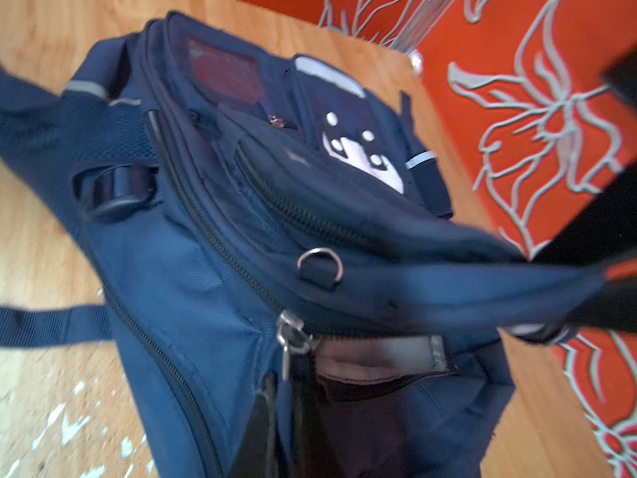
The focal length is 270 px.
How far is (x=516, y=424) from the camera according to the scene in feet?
1.20

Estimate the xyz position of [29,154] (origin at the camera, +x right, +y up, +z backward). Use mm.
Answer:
(-231, 63, -183)

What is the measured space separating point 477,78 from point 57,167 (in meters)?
0.66

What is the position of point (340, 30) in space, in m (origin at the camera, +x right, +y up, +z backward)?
(0.044, 0.413, -0.565)

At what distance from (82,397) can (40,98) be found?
0.23 metres

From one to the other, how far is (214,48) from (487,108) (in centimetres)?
50.0

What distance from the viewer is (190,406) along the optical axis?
0.16 m

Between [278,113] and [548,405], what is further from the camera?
[548,405]

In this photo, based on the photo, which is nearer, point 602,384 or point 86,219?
point 86,219

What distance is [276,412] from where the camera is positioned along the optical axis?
74mm

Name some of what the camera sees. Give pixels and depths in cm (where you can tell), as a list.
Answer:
- student bag [176,290]
- dark red label [226,77]: 25.5 cm

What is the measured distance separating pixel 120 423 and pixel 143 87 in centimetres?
21.8

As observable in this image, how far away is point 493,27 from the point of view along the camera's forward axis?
20.27 inches

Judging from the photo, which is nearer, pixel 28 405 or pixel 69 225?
pixel 28 405

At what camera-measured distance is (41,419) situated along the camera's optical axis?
0.15 meters

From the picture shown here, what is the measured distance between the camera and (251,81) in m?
0.27

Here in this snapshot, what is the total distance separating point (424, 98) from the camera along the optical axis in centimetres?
58.4

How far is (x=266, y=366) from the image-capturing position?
0.463 ft
